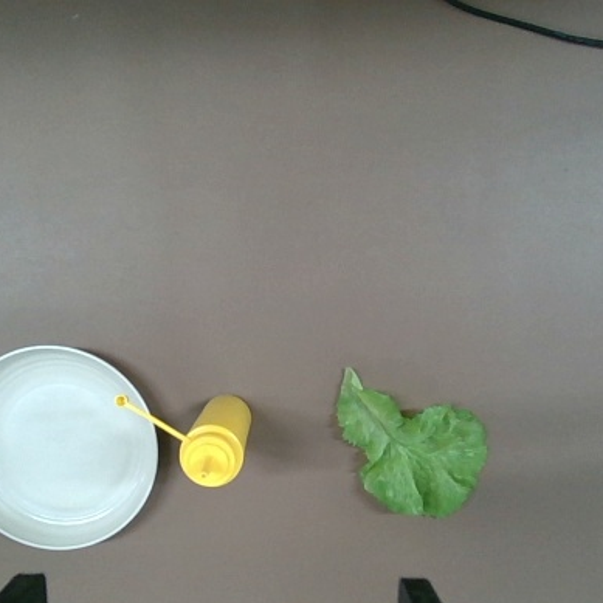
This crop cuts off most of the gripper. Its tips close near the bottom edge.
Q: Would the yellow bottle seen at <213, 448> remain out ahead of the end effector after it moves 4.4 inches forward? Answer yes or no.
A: Yes
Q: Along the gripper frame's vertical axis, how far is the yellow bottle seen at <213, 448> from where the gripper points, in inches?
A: Down by 1.0 inches
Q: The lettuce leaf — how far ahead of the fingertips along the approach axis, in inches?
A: 15.7 inches
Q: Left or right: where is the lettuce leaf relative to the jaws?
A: Right
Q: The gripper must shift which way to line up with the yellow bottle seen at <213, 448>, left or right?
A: Left
